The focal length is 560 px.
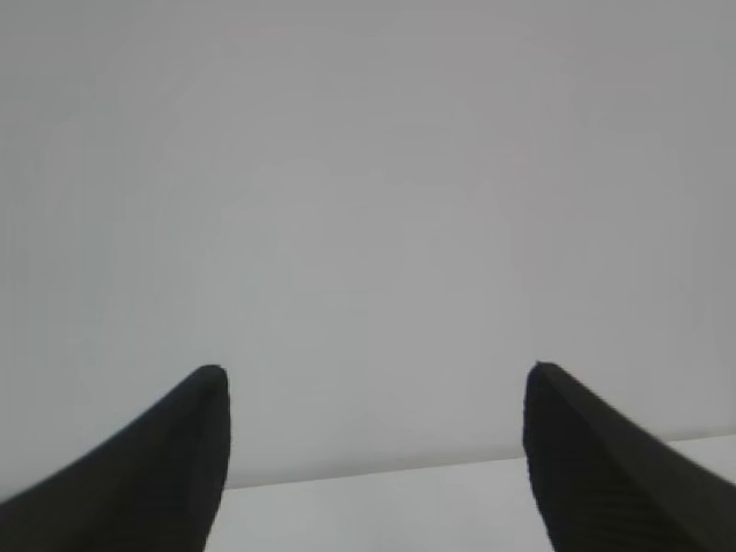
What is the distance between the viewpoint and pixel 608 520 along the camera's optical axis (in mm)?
84

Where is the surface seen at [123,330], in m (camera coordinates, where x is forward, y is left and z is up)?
(0.418, 0.179, -0.054)

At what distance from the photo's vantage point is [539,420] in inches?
4.36

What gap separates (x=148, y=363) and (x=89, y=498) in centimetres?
39.0

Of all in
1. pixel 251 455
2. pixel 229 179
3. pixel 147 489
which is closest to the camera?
pixel 147 489

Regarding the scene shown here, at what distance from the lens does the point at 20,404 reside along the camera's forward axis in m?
0.41

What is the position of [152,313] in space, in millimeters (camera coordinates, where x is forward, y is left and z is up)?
(420, 159, -42)

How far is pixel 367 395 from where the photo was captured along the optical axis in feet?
1.72

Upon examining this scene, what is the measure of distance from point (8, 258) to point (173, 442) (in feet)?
1.17

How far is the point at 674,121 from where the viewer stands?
0.49m

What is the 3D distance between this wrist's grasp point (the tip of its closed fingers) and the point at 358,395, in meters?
0.41

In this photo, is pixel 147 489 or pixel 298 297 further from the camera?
pixel 298 297

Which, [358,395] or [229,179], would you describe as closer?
[229,179]

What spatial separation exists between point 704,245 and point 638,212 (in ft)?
0.29

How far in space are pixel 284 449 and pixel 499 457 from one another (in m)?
0.23

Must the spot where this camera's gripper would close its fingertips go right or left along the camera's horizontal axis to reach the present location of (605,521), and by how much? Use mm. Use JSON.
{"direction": "right", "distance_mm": 33}

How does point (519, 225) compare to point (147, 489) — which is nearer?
point (147, 489)

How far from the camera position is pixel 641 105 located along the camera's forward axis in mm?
475

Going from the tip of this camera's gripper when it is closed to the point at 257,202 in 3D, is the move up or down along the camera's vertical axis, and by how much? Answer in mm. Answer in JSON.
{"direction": "up", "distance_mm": 72}

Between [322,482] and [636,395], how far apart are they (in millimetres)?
336

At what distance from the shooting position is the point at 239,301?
1.445ft

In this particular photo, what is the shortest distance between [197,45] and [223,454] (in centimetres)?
32.2

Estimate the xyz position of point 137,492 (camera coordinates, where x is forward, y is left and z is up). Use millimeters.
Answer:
(76, 31, -31)

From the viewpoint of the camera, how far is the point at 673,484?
7.5cm

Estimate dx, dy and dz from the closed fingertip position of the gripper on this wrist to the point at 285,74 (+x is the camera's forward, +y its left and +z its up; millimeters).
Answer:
(270, 59, 158)

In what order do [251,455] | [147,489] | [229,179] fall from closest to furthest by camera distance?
[147,489], [229,179], [251,455]

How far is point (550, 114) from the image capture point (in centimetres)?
45.9
